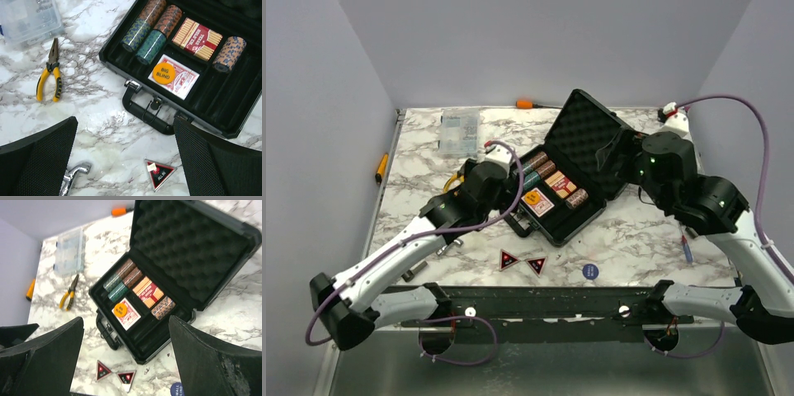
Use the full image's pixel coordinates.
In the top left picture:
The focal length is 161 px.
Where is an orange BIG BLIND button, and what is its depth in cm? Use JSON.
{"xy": [164, 72], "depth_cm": 34.5}
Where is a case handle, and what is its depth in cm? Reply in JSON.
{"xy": [147, 114], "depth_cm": 34.4}
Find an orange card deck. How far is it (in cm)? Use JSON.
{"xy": [197, 35], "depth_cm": 35.3}
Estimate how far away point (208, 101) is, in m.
0.342
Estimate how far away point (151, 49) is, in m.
0.337
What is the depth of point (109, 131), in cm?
36.7
